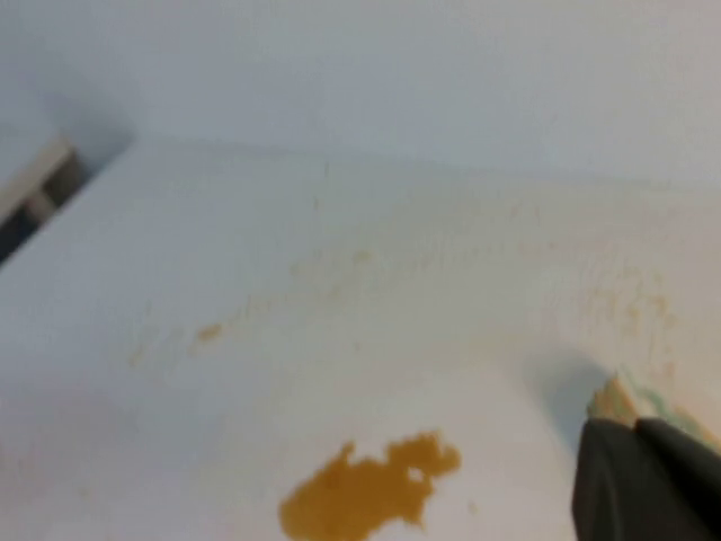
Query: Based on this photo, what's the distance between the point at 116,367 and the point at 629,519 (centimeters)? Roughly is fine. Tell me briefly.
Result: Estimated: 49 centimetres.
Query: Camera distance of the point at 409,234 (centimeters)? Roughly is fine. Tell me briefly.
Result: 54 centimetres, roughly.
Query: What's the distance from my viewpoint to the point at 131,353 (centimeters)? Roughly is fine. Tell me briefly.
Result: Somewhere near 53 centimetres.
